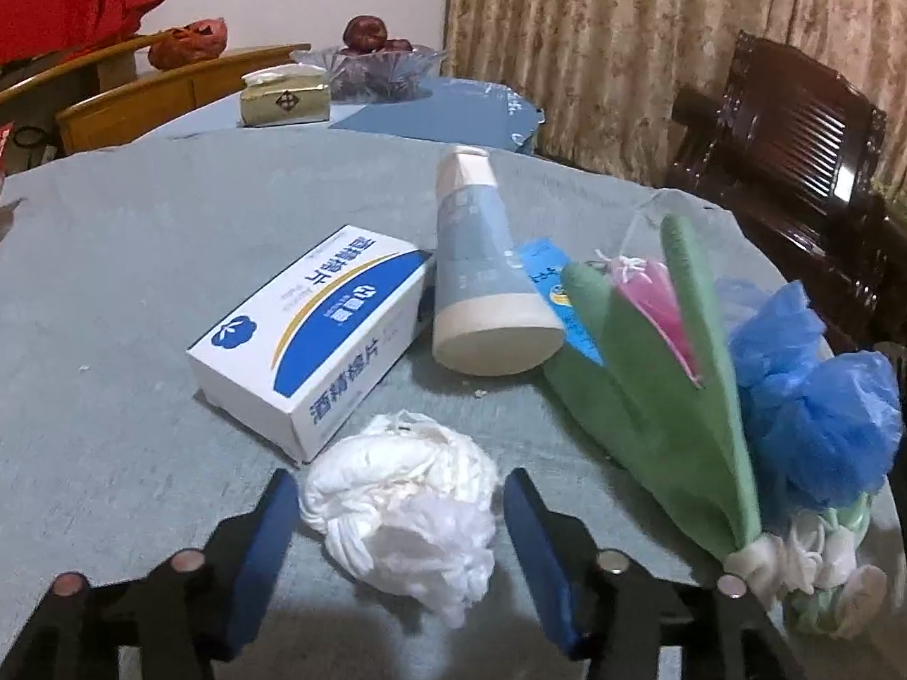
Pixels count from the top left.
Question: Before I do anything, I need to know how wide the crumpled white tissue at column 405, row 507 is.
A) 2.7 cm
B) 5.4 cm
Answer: B) 5.4 cm

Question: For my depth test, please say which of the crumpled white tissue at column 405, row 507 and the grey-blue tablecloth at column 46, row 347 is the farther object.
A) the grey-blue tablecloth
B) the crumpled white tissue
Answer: A) the grey-blue tablecloth

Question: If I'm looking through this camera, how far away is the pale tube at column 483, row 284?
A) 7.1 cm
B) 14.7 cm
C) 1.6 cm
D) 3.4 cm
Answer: B) 14.7 cm

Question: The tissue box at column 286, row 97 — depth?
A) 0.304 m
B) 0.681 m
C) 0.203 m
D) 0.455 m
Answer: D) 0.455 m

